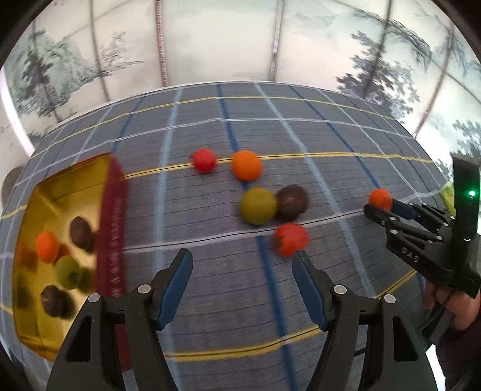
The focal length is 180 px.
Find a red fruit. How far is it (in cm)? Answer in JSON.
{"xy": [203, 158], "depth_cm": 21.2}
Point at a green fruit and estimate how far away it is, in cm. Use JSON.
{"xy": [258, 204], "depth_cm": 17.1}
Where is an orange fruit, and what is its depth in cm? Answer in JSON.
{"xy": [246, 164], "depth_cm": 20.5}
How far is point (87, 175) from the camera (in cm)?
18.9
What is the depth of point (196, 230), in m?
0.183
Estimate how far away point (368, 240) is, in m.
0.182
